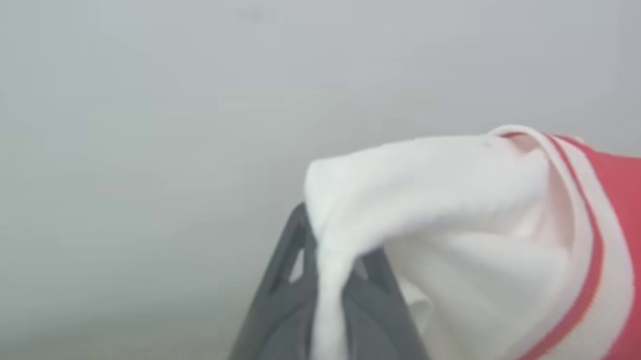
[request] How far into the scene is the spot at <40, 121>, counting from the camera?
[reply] around 48.0cm
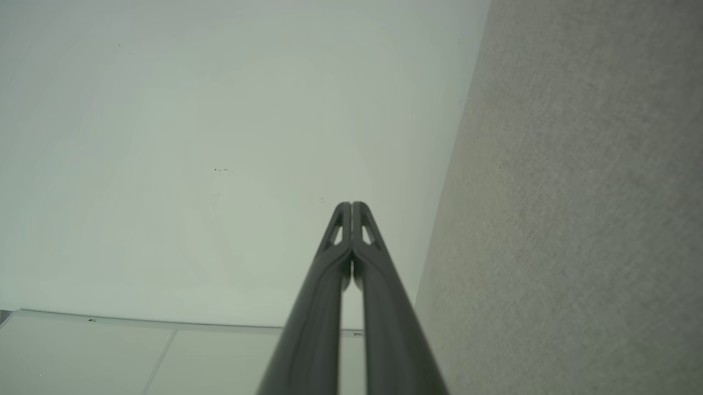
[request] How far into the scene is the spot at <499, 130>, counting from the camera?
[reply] around 24.7cm
